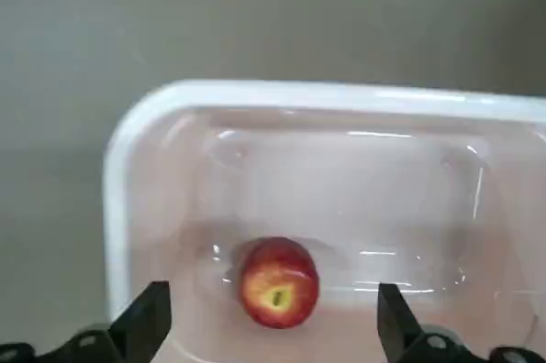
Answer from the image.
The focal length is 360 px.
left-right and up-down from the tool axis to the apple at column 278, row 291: left by 1cm; down by 7cm
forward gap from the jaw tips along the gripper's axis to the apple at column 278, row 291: 14cm
